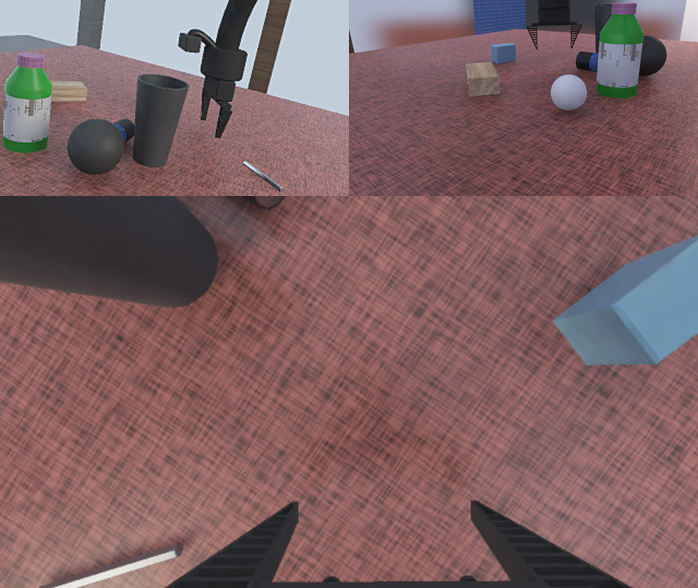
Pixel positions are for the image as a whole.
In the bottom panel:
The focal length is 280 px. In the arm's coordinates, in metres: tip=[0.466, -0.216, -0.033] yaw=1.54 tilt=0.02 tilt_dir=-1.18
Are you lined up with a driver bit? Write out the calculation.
Driver bit: at (109, 571)
Where the gripper would land: (384, 499)
Offset right in the picture ≈ -0.136 m
Offset up in the picture ≈ -0.035 m
Picture right, in the arm's axes = (cos(yaw), sin(yaw)) = (cos(1.54), sin(1.54)) = (0.031, 1.000)
Picture up, in the arm's axes = (-sin(yaw), cos(yaw)) = (-1.000, 0.031)
Move = offset right * picture right + offset up * picture up = -0.136 * (0.031, 1.000) + (-0.035) * (-1.000, 0.031) = (0.031, -0.137) m
Target = tip + move = (0.466, -0.216) + (0.031, -0.137) = (0.497, -0.353) m
Distance to move = sqrt(0.031^2 + (-0.137)^2) = 0.140 m
Lined up (within 0.02 m)? 0.140 >= 0.02, so no
